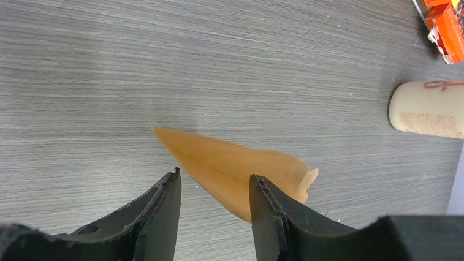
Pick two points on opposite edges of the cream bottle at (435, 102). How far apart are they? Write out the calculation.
Physical size ~ 7.5 cm
Opposite edges: (435, 81), (435, 135)
Size in pixels = 135 - 81 = 54 px
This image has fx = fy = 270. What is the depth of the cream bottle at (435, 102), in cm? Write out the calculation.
Depth = focal length * physical size / size in pixels = 270 * 7.5 / 54 = 37.5 cm
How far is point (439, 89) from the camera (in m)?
0.355
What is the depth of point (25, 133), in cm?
20.8
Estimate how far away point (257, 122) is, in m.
0.306
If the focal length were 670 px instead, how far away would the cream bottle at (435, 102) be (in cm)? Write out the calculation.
Depth = focal length * physical size / size in pixels = 670 * 7.5 / 54 = 93.1 cm
